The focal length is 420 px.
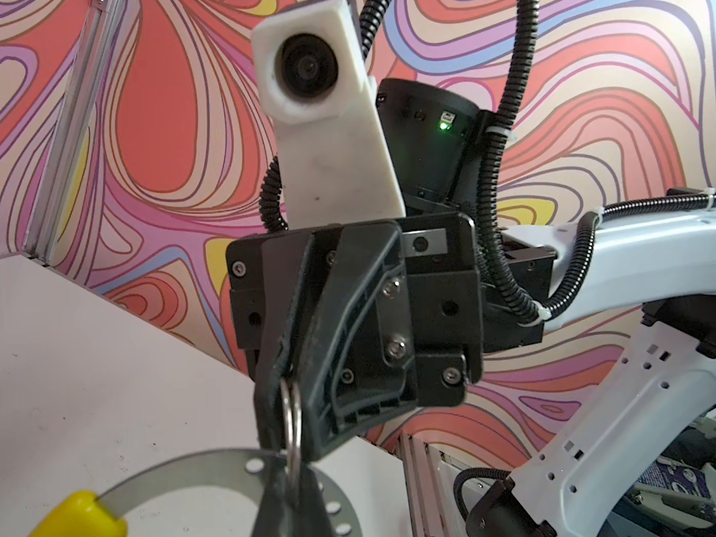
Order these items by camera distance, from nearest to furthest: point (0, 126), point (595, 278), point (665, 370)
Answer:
point (595, 278), point (665, 370), point (0, 126)

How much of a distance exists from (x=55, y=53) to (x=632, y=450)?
33.61 inches

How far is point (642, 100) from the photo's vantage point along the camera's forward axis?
2.134 feet

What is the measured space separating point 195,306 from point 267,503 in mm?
696

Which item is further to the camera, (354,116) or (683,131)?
(683,131)

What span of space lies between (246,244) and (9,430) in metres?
0.385

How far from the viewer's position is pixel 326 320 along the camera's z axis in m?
0.115

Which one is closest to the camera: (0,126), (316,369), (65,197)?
(316,369)

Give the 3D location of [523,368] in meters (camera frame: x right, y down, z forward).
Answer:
(0.256, 0.149, 0.733)

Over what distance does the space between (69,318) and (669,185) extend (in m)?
0.878

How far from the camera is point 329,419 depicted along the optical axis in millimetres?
110

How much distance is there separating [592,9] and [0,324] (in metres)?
0.883

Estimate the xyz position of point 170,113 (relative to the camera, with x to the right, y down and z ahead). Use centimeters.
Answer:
(-31.9, -24.6, 65.9)

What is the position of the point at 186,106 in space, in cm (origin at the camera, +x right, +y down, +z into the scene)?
(-28.9, -25.4, 65.7)

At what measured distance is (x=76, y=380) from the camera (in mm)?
456

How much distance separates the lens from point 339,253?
0.464 feet

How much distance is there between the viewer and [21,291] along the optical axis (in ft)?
1.779

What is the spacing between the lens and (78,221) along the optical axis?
2.290ft

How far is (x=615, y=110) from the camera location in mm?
653

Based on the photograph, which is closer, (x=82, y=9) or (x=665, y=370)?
(x=665, y=370)

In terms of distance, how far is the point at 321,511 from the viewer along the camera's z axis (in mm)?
80

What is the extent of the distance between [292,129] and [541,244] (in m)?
0.207
